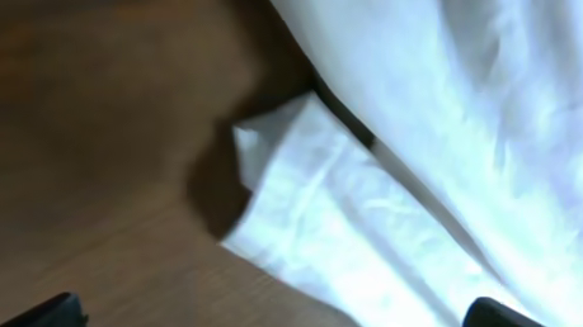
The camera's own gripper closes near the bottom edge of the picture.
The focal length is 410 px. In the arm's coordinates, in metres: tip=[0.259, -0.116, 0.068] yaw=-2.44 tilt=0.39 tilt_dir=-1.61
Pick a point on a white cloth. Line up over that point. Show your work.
White cloth: pixel (493, 46)
Spot straight below the gripper: (227, 232)
Offset right in the image ≈ 0.100 m
Offset up in the image ≈ 0.072 m
Image right, in the arm's axes = (cos(yaw), sin(yaw)) = (cos(-2.44), sin(-2.44)) = (-0.764, -0.645)
Image up, in the arm's axes = (-sin(yaw), cos(yaw)) = (0.645, -0.764)
Move = offset right × image right + offset up × image up = 0.100 × (-0.764, -0.645) + 0.072 × (0.645, -0.764) = (-0.030, -0.120) m
Target = tip + move = (0.259, -0.116) + (-0.030, -0.120) = (0.229, -0.236) m
Length of the move = √((-0.030)² + (-0.120)²) = 0.124 m
Already lined up (within 0.02 m)? 0.124 ≥ 0.02, so no
